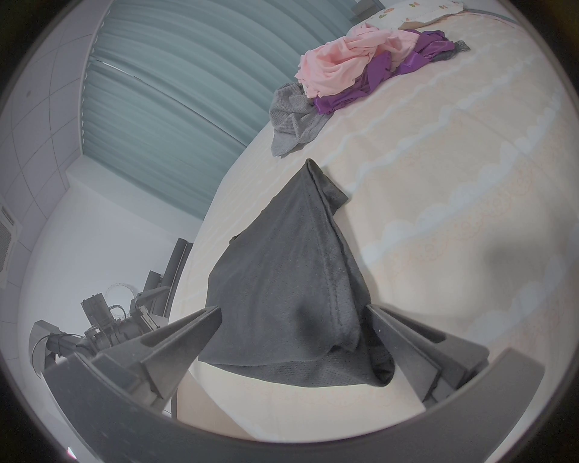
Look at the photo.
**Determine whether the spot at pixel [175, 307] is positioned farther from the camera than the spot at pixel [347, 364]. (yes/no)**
yes

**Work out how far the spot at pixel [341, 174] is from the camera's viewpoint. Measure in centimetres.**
17.0

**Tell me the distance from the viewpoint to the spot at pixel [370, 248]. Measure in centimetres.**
11.0

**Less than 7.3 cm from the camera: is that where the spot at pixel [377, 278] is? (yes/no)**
no

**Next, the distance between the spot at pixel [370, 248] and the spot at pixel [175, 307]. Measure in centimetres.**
95.9

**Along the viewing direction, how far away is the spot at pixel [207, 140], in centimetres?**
143.5

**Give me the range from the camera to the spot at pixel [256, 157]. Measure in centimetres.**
60.7

